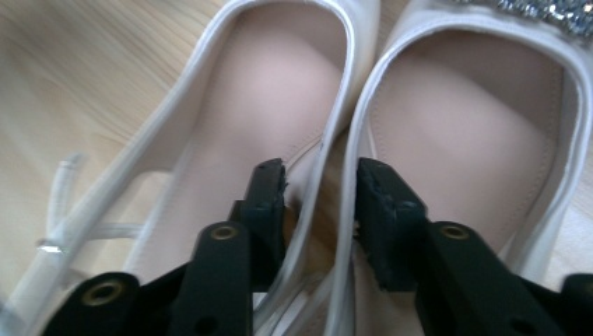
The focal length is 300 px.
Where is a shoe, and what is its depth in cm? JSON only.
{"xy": [474, 108], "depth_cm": 12.6}
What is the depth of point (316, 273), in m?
0.135
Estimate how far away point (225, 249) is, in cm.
6.7
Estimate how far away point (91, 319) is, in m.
0.053
